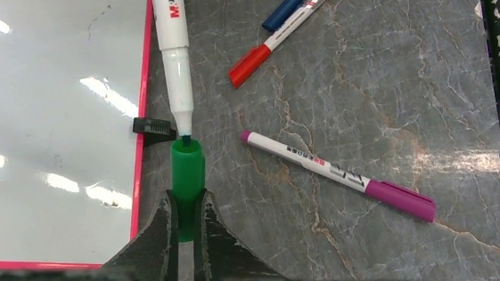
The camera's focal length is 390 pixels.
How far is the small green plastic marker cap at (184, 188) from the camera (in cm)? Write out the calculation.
True span ~ 1.1 cm
Edge pixels: (171, 188), (203, 188)
Apparent span = 203 - 171 = 32 px
Depth = focal length * true span / apparent span = 390 * 1.1 / 32 = 13.4 cm
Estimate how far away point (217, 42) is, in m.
0.35
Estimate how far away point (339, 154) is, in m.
0.28
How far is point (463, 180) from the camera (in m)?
0.24
